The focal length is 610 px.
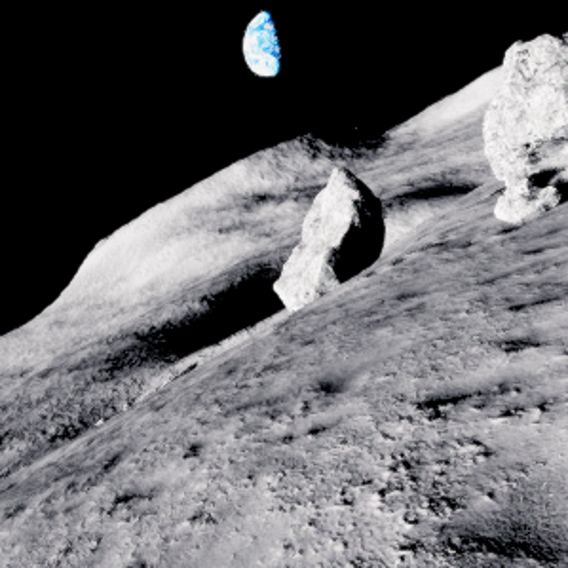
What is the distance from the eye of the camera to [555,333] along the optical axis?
214 inches

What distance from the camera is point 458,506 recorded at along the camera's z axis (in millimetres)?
3463

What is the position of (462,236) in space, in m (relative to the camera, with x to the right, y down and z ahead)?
(4.18, -0.96, 14.89)

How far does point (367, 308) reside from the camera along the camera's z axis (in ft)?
38.3

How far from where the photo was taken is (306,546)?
385 centimetres

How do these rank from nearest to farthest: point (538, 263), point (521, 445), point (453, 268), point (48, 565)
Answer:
point (521, 445), point (48, 565), point (538, 263), point (453, 268)

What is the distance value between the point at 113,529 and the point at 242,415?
2.41 meters

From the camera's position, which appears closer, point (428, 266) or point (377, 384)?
point (377, 384)

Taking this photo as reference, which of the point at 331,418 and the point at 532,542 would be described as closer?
the point at 532,542

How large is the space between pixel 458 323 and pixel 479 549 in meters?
4.51

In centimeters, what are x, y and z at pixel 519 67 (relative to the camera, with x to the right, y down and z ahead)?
(1077, -953, 3062)

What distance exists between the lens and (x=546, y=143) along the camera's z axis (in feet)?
45.6

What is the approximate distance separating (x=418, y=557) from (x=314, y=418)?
321 centimetres

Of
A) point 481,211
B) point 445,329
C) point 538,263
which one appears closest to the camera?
point 445,329

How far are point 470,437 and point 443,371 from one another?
166 centimetres

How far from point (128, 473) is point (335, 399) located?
3363 mm

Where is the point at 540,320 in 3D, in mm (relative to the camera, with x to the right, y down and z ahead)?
(2466, 402, 5987)

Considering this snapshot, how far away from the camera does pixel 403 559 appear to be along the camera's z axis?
3207mm

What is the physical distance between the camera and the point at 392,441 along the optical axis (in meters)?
4.81

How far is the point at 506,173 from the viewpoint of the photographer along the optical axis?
29870 millimetres

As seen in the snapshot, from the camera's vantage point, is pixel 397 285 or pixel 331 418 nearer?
pixel 331 418

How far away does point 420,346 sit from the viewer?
23.2ft

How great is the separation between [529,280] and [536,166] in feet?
20.7
